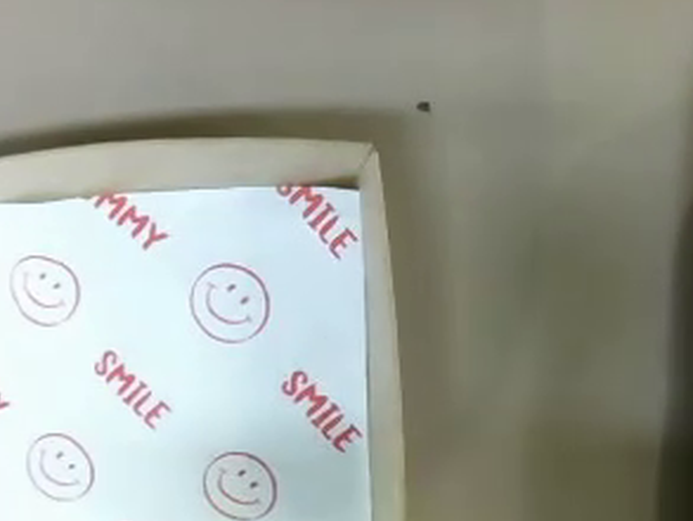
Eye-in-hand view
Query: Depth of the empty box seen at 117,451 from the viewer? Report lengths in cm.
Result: Close to 19.5 cm.
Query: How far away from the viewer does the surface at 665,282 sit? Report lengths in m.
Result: It's about 0.174 m away.
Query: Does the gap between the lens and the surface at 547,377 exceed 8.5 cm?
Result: yes
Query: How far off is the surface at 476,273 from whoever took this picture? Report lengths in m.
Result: Somewhere near 0.179 m.
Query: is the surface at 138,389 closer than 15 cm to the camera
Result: no
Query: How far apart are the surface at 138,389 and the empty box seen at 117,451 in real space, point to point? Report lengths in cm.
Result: It comes to 1.7 cm.
